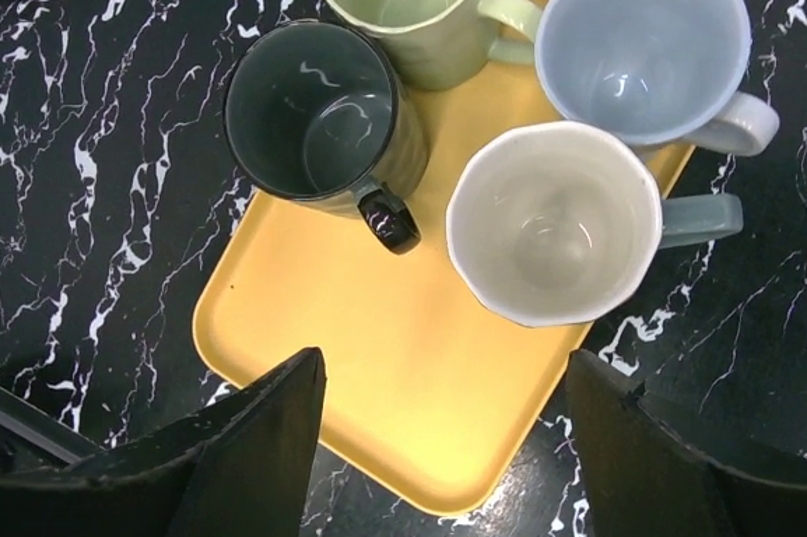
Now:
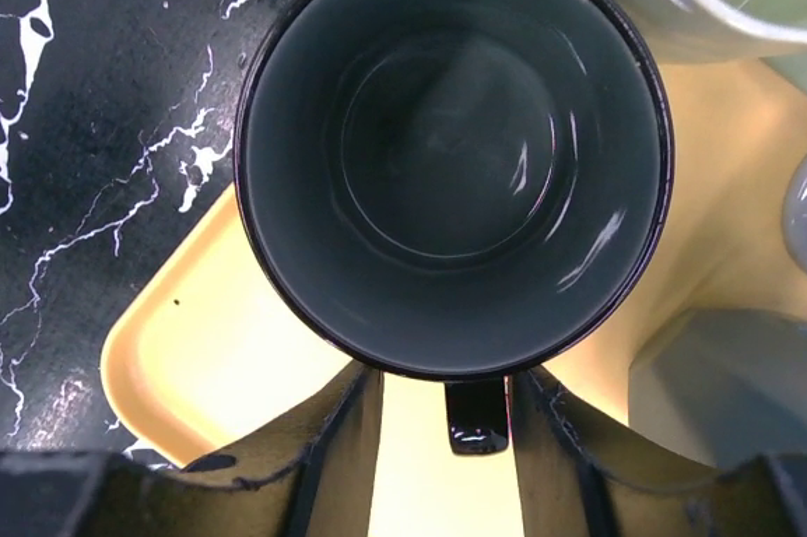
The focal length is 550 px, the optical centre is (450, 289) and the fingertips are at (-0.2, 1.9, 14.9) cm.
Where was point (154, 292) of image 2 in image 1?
[216, 279]
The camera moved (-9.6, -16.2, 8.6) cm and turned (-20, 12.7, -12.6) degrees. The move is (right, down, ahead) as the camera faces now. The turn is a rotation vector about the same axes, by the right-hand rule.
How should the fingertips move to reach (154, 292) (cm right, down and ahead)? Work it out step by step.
In image 1: (216, 279)
Lens distortion: small
Without the rotation = (216, 279) rotated by (20, -12.7, 12.6) degrees = (55, -20)
Disparity in y = -20 − 292 = -312 px
Pixels from centre = -20 − 289 = -309 px
Depth = (focal length × move down − pixels from centre × move ahead) ÷ disparity = (550 × (-16.2) − (-309) × 8.6) ÷ (-312) = (-8910 − (-2657.4)) ÷ (-312) = -6252.6 ÷ (-312) = 20.0 cm
Right of the camera = (x − centre x) × depth ÷ focal length = (154 − 450) × 20.0 ÷ 550 = -10.8 cm
Down from the camera = (y − centre y) × depth ÷ focal length = (292 − 289) × 20.0 ÷ 550 = 0.1 cm
From the fingertips = (right, down, depth) − fingertips = (-10.8, 0.1, 20.0) − (-0.2, 1.9, 14.9) = (-10.6, -1.8, 5.1) cm
Is that point where the fingertips would close? no
